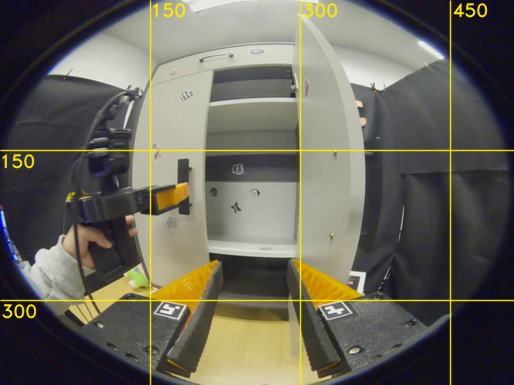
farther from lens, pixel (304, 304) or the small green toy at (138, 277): the small green toy at (138, 277)
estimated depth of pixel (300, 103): 33.6 cm
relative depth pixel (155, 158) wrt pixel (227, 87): -11.9 cm
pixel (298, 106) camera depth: 36.4 cm
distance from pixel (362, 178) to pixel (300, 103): 30.4 cm
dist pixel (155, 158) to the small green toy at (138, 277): 60.9 cm
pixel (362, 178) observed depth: 12.5 cm
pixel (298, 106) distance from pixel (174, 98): 34.8 cm
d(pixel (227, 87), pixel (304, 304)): 70.5 cm
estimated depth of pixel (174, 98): 38.9 cm
